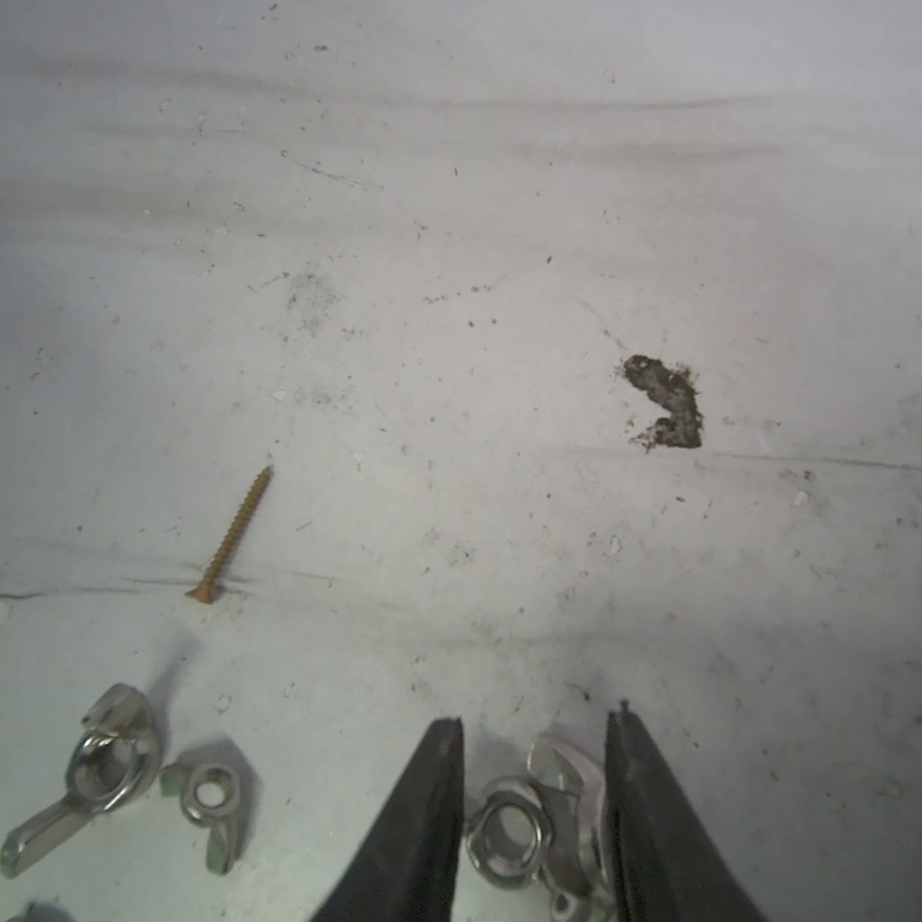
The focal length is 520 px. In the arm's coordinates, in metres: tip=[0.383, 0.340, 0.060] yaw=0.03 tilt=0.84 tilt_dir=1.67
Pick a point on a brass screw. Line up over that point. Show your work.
Brass screw: pixel (197, 593)
Going straight down, the gripper lands at: (535, 717)
Error right in the picture ≈ -0.092 m
Error up in the picture ≈ 0.029 m
Picture right, in the arm's axes = (cos(yaw), sin(yaw)) = (cos(0.03), sin(0.03)) = (1.000, 0.030)
Picture up, in the arm's axes = (-sin(yaw), cos(yaw)) = (-0.030, 1.000)
Move = error right · picture right + error up · picture up = -0.092 · (1.000, 0.030) + 0.029 · (-0.030, 1.000) = (-0.093, 0.026) m
New position = tip + move = (0.383, 0.340) + (-0.093, 0.026) = (0.290, 0.366) m
Distance to move = √((-0.093)² + 0.026²) = 0.097 m
Lined up before the move (within 0.02 m)? 0.097 ≥ 0.02, so no
